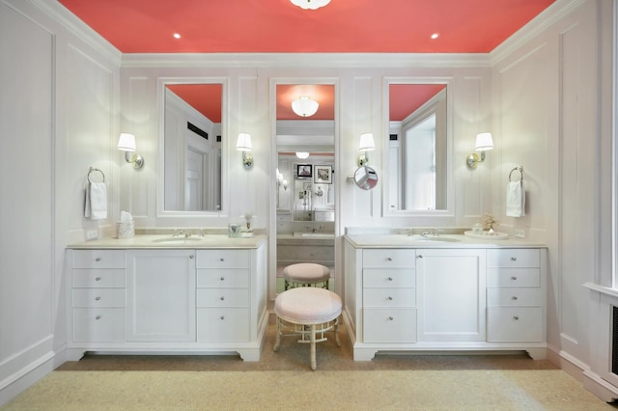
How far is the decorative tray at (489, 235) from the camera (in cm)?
235.5
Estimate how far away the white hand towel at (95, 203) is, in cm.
227.9
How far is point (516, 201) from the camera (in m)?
2.291
